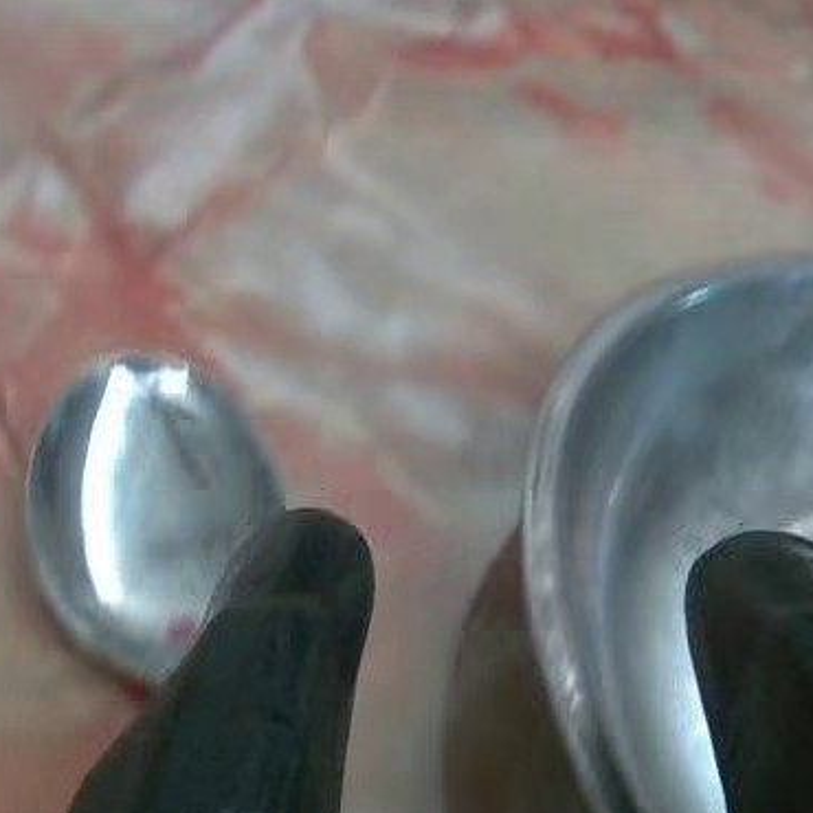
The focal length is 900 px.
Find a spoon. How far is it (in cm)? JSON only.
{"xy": [150, 480], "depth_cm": 13.6}
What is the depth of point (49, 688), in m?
0.13
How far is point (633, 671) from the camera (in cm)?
14.7
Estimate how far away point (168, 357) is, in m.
0.18
